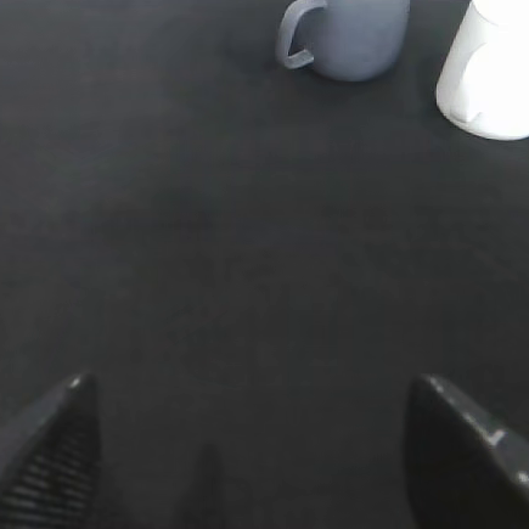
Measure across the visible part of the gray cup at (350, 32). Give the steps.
Physical size ~ 10.0 cm
Opposite edges: (279, 32), (404, 32)
Size in pixels = 404 - 279 = 125 px
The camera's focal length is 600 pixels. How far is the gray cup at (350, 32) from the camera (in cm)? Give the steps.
Depth = focal length * physical size / size in pixels = 600 * 10.0 / 125 = 48.0 cm
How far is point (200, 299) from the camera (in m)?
0.353
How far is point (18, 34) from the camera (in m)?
0.544
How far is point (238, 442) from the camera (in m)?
0.296
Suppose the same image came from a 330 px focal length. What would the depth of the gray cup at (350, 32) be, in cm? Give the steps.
Depth = focal length * physical size / size in pixels = 330 * 10.0 / 125 = 26.4 cm
